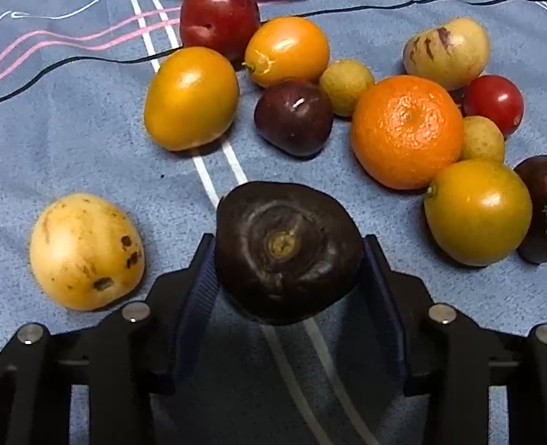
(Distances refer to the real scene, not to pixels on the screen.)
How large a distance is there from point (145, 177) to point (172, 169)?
0.012m

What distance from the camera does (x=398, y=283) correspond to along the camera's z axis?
0.095m

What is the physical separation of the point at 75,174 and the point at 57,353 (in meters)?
0.090

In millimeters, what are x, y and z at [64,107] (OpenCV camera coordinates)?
(-103, -51, 153)

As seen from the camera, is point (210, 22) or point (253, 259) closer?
point (253, 259)

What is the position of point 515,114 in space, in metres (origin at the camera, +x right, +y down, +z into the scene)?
(0.112, -0.045, 0.139)

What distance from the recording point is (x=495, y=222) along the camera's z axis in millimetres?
106

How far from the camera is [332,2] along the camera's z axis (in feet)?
0.639

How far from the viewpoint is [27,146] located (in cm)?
14.4

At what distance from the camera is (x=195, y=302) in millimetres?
94

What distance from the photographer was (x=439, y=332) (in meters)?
0.075

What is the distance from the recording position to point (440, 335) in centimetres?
7.5

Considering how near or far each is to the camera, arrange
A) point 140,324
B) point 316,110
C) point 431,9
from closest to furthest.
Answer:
point 140,324 < point 316,110 < point 431,9

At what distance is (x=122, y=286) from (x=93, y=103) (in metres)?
0.094

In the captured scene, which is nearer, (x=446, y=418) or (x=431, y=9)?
(x=446, y=418)

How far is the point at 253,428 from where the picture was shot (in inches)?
4.08

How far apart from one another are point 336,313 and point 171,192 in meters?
0.075
